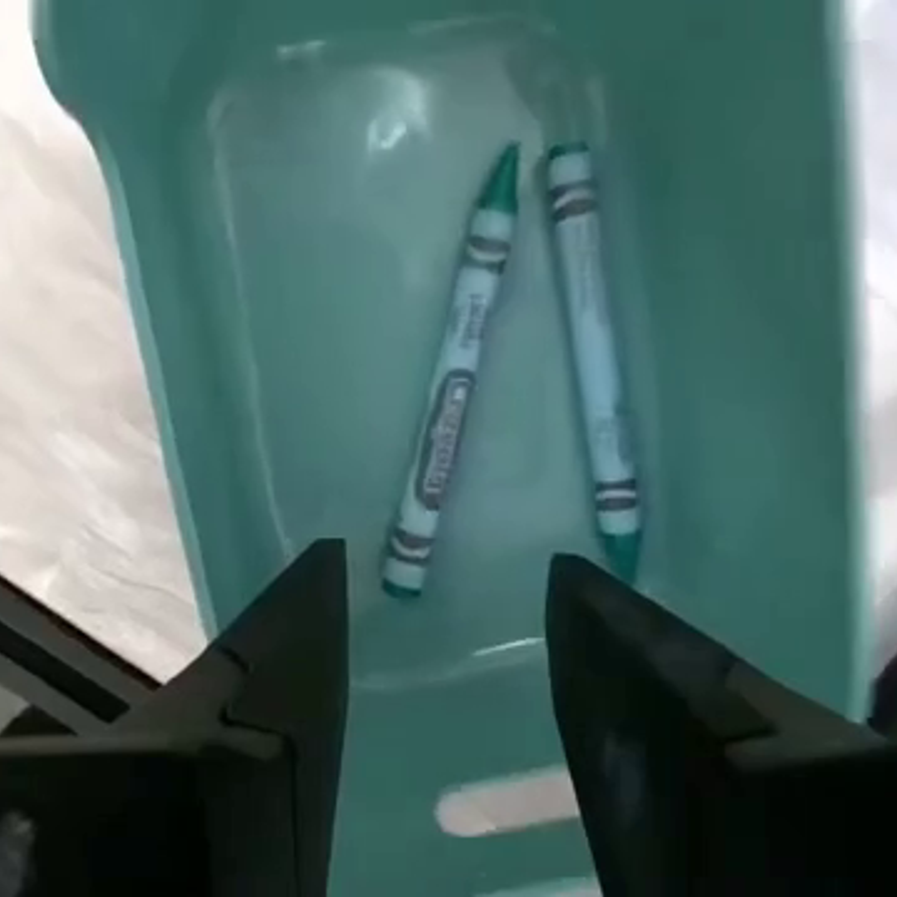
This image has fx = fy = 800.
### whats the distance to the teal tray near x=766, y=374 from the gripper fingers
6.7 cm away.

